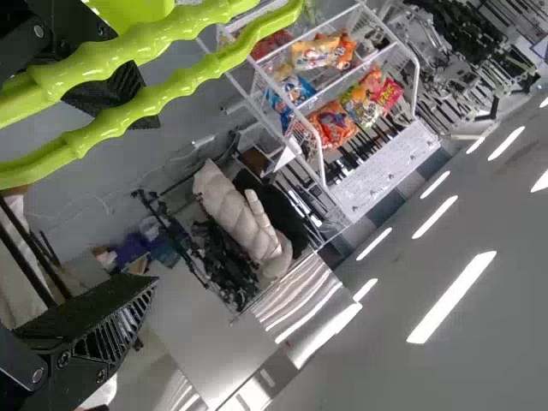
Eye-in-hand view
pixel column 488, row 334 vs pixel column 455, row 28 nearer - pixel column 488, row 334
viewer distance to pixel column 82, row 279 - 3.40 m
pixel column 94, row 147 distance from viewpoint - 2.32 m
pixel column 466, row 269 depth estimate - 3.38 m
